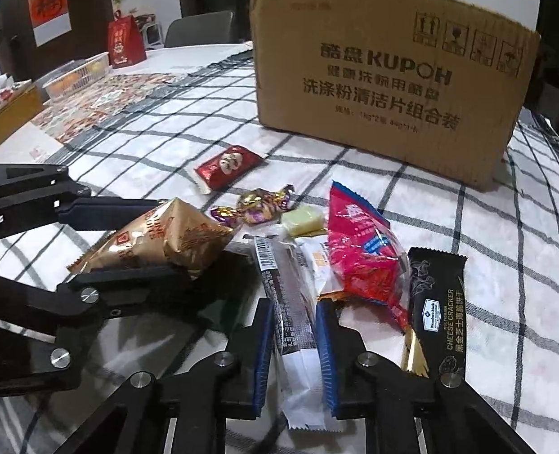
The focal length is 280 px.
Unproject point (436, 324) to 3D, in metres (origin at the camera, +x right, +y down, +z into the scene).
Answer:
(0.081, 0.051, 0.122)

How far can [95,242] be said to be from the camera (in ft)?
0.616

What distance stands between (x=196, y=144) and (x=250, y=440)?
262 mm

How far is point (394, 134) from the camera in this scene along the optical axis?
0.212 m

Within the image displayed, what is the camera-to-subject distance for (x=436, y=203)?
19.4 cm

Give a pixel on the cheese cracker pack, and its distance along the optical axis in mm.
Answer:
(441, 309), 127 mm

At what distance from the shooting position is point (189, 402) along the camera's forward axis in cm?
6.0

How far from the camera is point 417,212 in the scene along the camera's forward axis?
0.188 meters

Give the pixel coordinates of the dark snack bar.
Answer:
[291,304]

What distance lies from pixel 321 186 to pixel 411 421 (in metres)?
0.181

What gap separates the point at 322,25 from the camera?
17.1cm

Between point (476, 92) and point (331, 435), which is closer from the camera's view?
point (331, 435)

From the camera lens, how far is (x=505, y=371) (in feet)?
0.335

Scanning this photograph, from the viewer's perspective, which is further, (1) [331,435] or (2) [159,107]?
(2) [159,107]

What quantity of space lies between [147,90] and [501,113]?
1.835ft

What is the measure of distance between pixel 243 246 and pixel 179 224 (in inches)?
2.43

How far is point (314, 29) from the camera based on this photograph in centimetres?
17.7

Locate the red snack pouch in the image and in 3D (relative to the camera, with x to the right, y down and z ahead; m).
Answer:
(365, 255), at (0.043, 0.014, 0.134)

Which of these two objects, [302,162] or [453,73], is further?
[302,162]

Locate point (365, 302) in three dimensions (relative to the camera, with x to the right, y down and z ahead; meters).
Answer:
(0.047, 0.042, 0.144)
